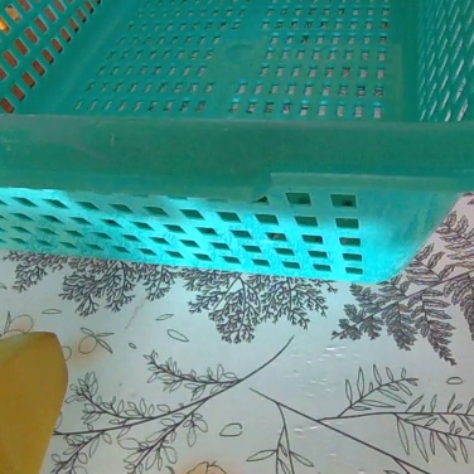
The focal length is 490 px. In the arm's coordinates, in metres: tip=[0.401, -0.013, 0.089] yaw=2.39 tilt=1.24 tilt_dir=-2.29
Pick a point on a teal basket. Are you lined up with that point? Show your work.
Teal basket: pixel (233, 71)
Where the gripper would land, going straight down: (332, 459)
Gap right in the image ≈ -0.044 m
Gap up in the image ≈ 0.191 m
Image right, in the arm's axes = (cos(yaw), sin(yaw)) = (cos(2.39), sin(2.39)) = (-0.731, 0.683)
Image up, in the arm's axes = (-sin(yaw), cos(yaw)) = (-0.683, -0.731)
Move = gap right * image right + gap up * image up = -0.044 * (-0.731, 0.683) + 0.191 * (-0.683, -0.731) = (-0.098, -0.170) m
Target = tip + move = (0.401, -0.013) + (-0.098, -0.170) = (0.303, -0.183) m
Distance to move = sqrt((-0.098)^2 + (-0.170)^2) = 0.196 m
Lined up (within 0.02 m)? 0.196 >= 0.02, so no
